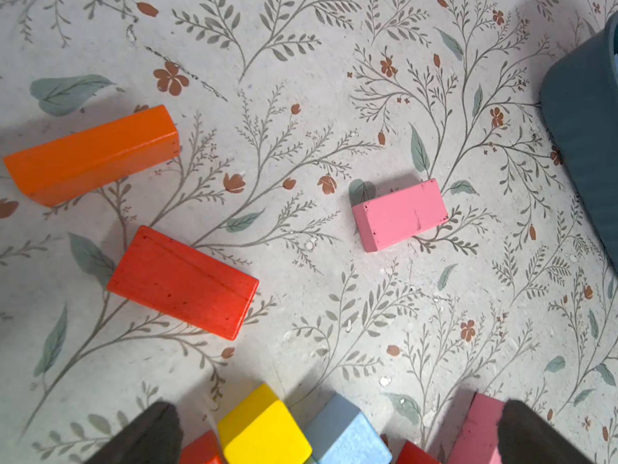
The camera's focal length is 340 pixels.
For the spot at pixel column 546, row 204 and the spot at pixel column 304, row 3, whose distance to the camera is larger? spot at pixel column 546, row 204
Of the spot at pixel column 20, row 278 and the spot at pixel column 287, row 20, which one is farther from the camera? spot at pixel column 287, row 20
Would you say the spot at pixel column 440, row 388 lies more than 14 cm from where the camera is? True or false? true
Is the gap between the camera and the spot at pixel column 137, row 313 smaller than 10 cm? True or false? false
What's the range from the camera to the spot at pixel column 48, row 459, in cm? 15.9
Compute the norm of the vector from the spot at pixel column 287, row 20 to the spot at pixel column 20, row 278. Give it in cm. 19.1
